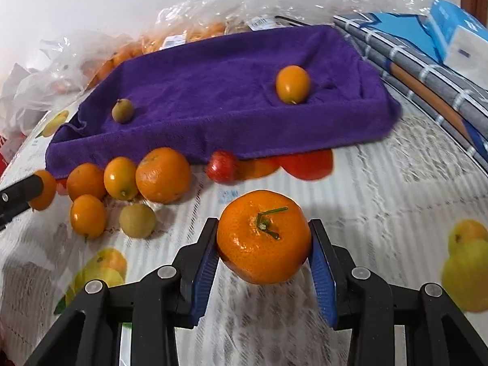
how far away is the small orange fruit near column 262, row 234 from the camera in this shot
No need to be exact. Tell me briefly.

Roughly 4 in from the viewpoint.

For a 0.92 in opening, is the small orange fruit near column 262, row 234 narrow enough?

no

